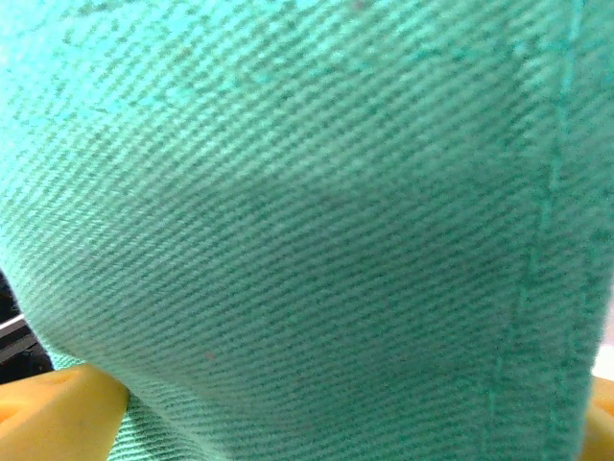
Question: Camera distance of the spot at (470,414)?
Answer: That's 6.7cm.

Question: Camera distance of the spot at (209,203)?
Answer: That's 6.2cm.

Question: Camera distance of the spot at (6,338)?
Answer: That's 14.9cm.

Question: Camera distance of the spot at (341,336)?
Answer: That's 6.6cm.

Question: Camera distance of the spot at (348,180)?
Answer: That's 5.7cm.

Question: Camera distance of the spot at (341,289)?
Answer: That's 6.3cm.

